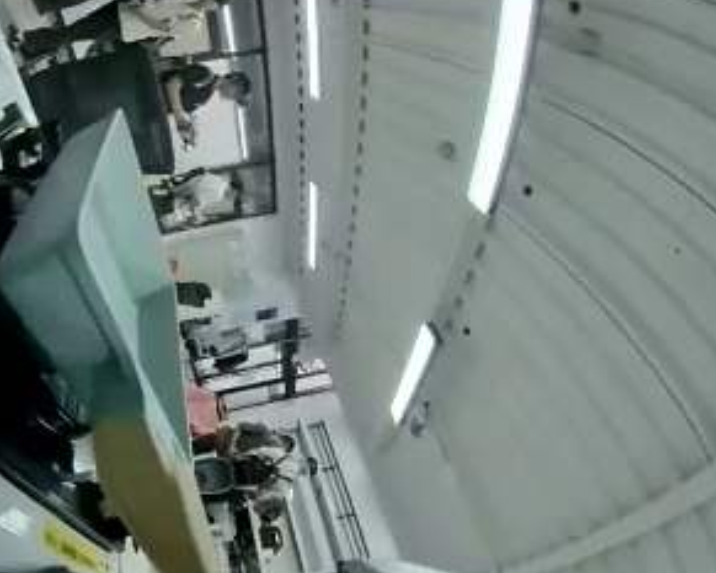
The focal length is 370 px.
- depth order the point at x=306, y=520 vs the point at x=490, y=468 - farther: the point at x=306, y=520
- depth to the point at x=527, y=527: 2.43m
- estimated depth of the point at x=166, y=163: 1.31m
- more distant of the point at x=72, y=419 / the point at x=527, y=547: the point at x=527, y=547
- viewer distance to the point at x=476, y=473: 2.99m
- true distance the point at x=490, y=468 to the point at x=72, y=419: 3.24m
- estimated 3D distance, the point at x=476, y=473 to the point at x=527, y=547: 0.73m
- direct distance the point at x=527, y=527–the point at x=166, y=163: 3.16m
